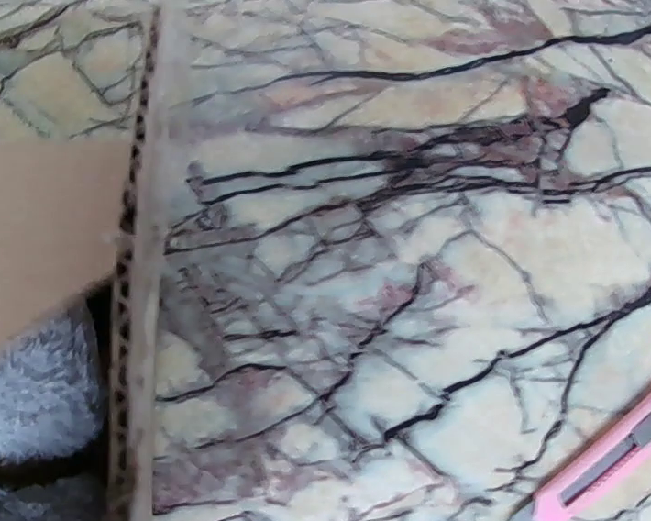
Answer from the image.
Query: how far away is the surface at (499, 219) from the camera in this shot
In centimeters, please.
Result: ~33.8 centimeters
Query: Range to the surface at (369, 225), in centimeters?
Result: ~33.4 centimeters
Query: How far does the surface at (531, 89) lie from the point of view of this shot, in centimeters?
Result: ~36.2 centimeters
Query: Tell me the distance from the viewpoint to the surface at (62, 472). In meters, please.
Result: ~0.207 meters
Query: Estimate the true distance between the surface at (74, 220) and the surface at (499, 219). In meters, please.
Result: ~0.249 meters
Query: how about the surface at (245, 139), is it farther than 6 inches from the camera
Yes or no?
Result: yes
